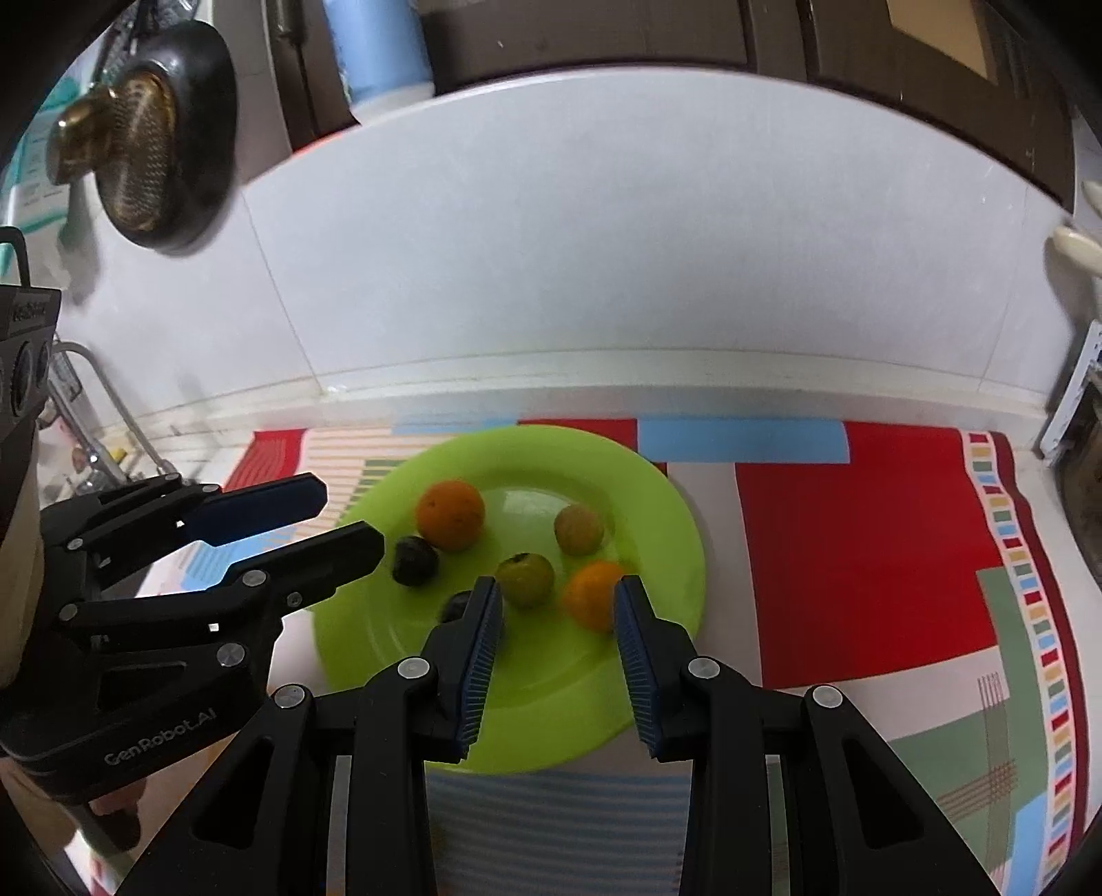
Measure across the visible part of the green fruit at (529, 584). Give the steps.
True size: about 2.8 cm
Endpoints: (515, 554), (539, 605)
Apparent size = sqrt((539 - 515)^2 + (605 - 554)^2) = 56 px
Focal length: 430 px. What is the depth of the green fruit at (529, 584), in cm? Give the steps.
Depth = focal length * true size / apparent size = 430 * 2.8 / 56 = 21.5 cm
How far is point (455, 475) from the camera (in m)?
0.278
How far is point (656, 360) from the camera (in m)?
0.276
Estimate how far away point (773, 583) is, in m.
0.206
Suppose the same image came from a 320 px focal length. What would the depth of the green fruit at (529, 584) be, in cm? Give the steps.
Depth = focal length * true size / apparent size = 320 * 2.8 / 56 = 16.0 cm
